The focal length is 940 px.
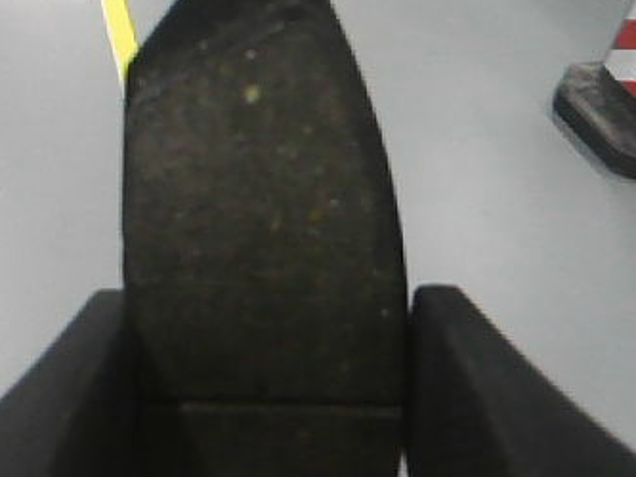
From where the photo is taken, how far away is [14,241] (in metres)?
1.551

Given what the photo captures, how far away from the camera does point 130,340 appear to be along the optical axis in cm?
12.2

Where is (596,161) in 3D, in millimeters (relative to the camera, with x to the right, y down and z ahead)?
(531, -149, 1825)

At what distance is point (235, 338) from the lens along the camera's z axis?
0.124 meters

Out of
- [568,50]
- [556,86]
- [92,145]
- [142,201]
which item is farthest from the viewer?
[568,50]

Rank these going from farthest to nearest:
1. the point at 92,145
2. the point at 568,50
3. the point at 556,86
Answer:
the point at 568,50 → the point at 556,86 → the point at 92,145

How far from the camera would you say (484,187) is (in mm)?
1745

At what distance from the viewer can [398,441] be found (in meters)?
0.130

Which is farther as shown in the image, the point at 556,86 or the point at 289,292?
the point at 556,86

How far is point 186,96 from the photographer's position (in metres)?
0.124

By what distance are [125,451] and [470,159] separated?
1.721 m

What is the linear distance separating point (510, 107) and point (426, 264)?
1.719 ft

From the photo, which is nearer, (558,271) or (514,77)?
(558,271)

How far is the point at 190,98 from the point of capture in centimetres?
12.4

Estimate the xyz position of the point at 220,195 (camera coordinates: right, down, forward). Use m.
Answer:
(-0.013, -0.005, 0.122)

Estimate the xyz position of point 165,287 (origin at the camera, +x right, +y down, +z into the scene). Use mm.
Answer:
(-20, 6, 122)

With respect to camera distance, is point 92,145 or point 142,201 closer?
point 142,201

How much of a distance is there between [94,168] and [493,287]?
2.402 feet

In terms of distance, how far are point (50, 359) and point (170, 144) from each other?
0.031 m

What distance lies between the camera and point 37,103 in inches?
72.47

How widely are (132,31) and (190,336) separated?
6.693ft

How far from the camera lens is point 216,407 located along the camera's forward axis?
0.126 metres
